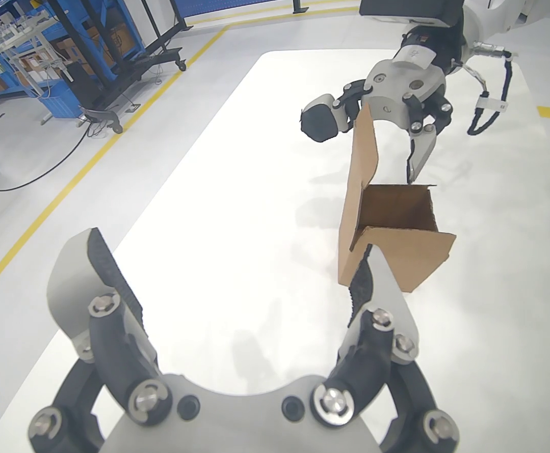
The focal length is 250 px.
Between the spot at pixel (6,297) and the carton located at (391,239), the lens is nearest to the carton located at (391,239).
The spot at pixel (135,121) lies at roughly 188.8 cm from the camera.
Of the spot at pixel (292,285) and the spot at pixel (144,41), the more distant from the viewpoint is the spot at pixel (144,41).
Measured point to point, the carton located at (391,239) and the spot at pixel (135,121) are 225.8 cm apart.
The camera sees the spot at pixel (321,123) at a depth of 30.3 cm.
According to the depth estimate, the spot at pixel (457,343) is 25.1 cm from the camera.
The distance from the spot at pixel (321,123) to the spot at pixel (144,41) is 345.6 cm.
